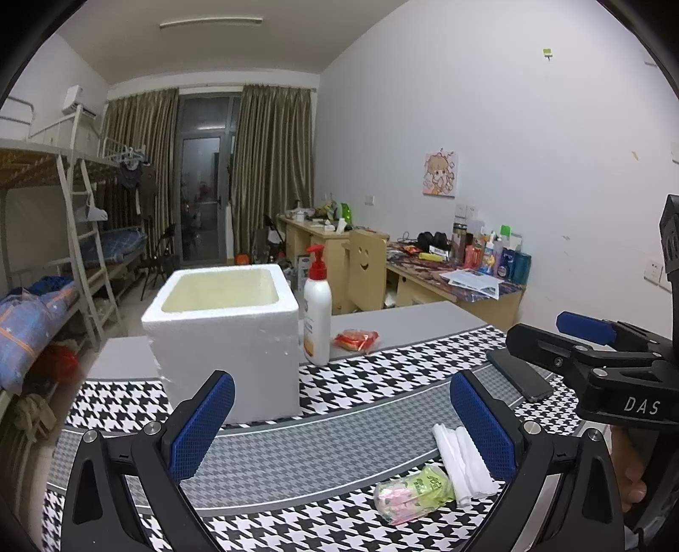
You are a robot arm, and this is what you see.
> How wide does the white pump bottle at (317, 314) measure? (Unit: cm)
4.2
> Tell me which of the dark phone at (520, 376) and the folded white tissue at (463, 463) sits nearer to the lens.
folded white tissue
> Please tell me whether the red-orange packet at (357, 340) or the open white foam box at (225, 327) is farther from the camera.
red-orange packet
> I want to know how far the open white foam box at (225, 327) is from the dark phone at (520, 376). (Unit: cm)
48.7
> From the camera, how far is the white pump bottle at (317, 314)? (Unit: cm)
40.2
